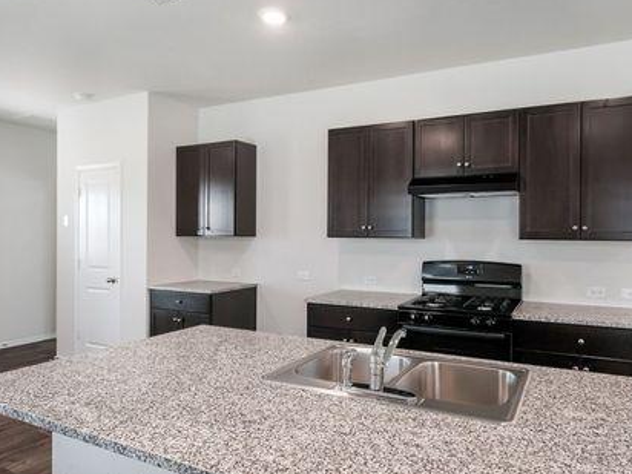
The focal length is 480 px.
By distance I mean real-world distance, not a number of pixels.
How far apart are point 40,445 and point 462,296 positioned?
3.03 m

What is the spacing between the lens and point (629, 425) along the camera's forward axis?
1240 mm

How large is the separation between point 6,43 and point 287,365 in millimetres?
3178

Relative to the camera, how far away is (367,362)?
2.03 meters

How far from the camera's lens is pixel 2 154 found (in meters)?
5.93

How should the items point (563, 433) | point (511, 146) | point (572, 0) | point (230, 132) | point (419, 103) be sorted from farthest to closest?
point (230, 132) → point (419, 103) → point (511, 146) → point (572, 0) → point (563, 433)

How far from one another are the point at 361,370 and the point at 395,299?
5.44 feet

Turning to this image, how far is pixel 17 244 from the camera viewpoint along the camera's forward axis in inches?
240

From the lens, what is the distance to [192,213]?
4.72m

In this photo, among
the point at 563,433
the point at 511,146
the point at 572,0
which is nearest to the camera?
the point at 563,433

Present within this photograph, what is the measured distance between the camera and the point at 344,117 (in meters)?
4.28

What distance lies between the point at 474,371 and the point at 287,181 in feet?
10.1

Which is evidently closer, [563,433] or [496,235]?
[563,433]

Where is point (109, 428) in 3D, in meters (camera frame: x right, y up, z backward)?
(-0.54, -0.50, -1.32)

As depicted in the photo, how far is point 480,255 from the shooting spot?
11.9ft

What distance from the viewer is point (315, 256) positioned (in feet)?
14.5

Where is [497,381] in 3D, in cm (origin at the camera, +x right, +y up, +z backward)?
(68, -54, -176)

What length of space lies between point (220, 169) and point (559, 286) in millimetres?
3049

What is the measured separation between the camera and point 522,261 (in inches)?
137

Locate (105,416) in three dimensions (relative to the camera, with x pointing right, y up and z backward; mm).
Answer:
(-584, -501, -1404)

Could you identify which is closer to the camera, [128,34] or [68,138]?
[128,34]

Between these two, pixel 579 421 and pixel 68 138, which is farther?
pixel 68 138

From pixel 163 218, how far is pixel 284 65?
193 centimetres
